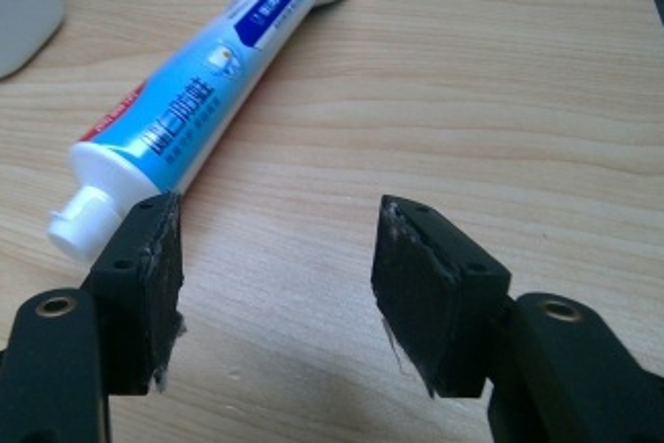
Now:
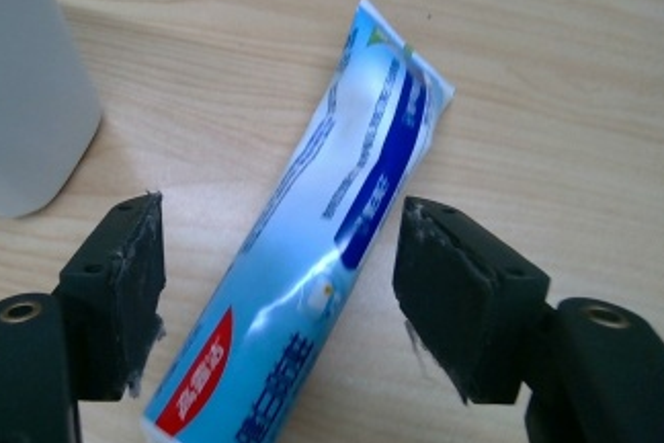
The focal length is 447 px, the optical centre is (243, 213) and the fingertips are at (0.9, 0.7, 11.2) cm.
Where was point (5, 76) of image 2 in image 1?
out of view
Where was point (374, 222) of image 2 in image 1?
[269, 19]
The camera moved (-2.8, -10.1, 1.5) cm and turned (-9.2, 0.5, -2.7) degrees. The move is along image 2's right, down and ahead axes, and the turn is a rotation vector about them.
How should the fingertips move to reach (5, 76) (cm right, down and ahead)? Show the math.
Same point in image 1: out of view, so can't triangulate
Depth: about 12.7 cm
Right of the camera = (x - centre x) * depth / focal length = (5 - 243) * 12.7 / 447 = -6.8 cm
Down from the camera = (y - centre y) * depth / focal length = (76 - 213) * 12.7 / 447 = -3.9 cm
Offset = (right, down, depth) - fingertips = (-6.8, -3.9, 12.7) - (0.9, 0.7, 11.2) = (-7.7, -4.6, 1.5) cm
If I closed now, would that point be between the fingertips? no
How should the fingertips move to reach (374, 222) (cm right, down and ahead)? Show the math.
Same point in image 1: (269, 19)
Lens distortion: small
Without the rotation = (269, 19) rotated by (9.2, -0.5, 2.7) degrees = (279, -72)
Disparity in y = -72 - 222 = -294 px
Pixels from centre = -72 - 213 = -285 px
Depth = (focal length * move down - pixels from centre * move ahead) / disparity = (447 * (-10.1) - (-285) * 1.5) / (-294) = (-4514.7 - (-427.5)) / (-294) = -4087.2 / (-294) = 13.9 cm
Right of the camera = (x - centre x) * depth / focal length = (374 - 243) * 13.9 / 447 = 4.1 cm
Down from the camera = (y - centre y) * depth / focal length = (222 - 213) * 13.9 / 447 = 0.3 cm
Offset = (right, down, depth) - fingertips = (4.1, 0.3, 13.9) - (0.9, 0.7, 11.2) = (3.2, -0.4, 2.7) cm
If I closed now, would that point be between the fingertips? no
